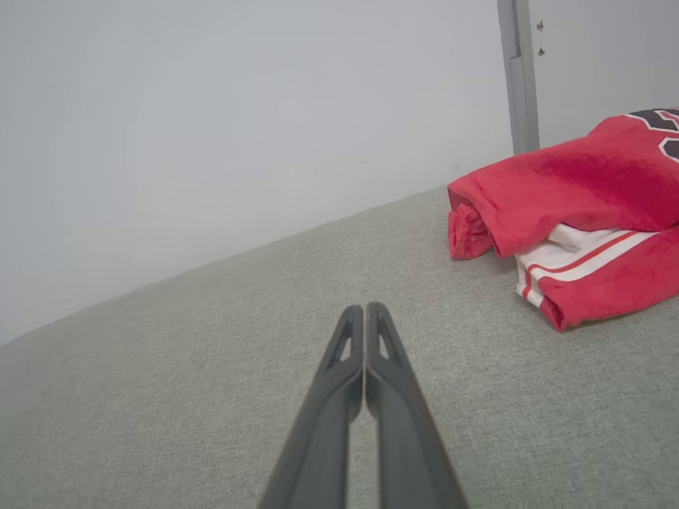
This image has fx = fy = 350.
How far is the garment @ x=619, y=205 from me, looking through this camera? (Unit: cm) 22.8 cm
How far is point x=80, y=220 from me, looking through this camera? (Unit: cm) 66.7 cm
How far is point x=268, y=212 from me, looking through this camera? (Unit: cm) 66.8 cm
